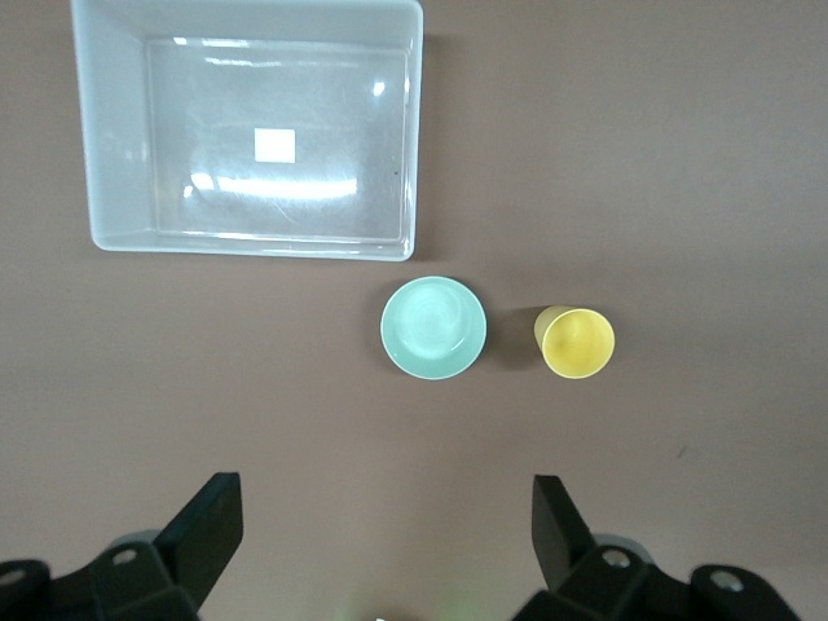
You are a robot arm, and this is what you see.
### From the camera, how far is the bowl?
24.1 in.

### What depth would a depth sensor at the camera report for the tub?
22.8 in.

### Tell me the distance from the camera to the cup.
22.8 in.

### How wide must the gripper open to fit around the bowl?
4.9 in.

